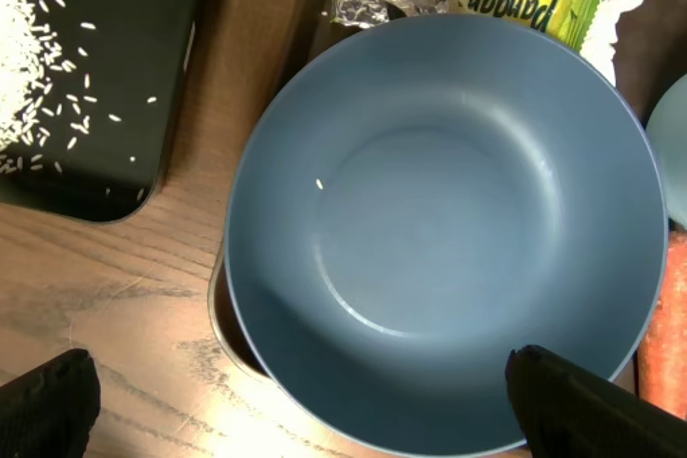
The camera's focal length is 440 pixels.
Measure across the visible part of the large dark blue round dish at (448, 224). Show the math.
True size ~ 20.0 cm
Edge pixels: (226, 235), (666, 235)
Apparent size = 666 - 226 = 440 px
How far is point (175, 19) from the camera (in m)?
0.23
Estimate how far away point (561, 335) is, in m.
0.22
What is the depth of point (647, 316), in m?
0.20
